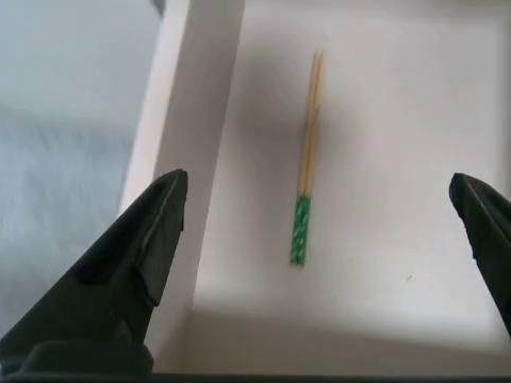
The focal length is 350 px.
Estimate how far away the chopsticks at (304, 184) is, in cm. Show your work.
Physical size ≈ 23.8 cm
Edges: (296, 265), (320, 51)
Size in the image = √((320 - 296)² + (265 - 51)²) = 215 px
Distance = focal length × physical size / size in the image = 350 × 23.8 / 215 = 38.7 cm
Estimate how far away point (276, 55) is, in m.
0.39
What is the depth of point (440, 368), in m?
0.33
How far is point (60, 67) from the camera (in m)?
0.41
